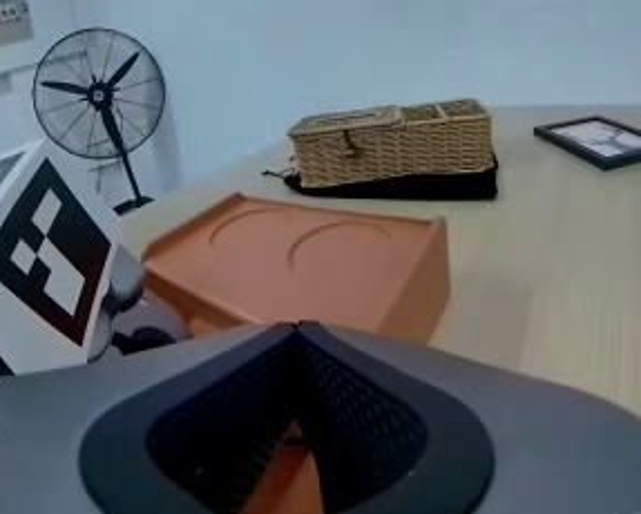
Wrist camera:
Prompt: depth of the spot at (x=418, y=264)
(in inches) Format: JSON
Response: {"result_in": 8.7}

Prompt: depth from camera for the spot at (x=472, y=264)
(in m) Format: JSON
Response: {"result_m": 0.314}

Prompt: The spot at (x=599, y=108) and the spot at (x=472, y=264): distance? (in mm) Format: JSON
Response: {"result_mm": 598}

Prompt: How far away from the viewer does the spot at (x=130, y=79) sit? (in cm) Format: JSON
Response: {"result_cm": 161.0}

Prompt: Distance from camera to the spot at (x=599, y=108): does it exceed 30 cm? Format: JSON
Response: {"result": true}

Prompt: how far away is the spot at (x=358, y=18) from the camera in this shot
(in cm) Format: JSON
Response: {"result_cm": 80.4}

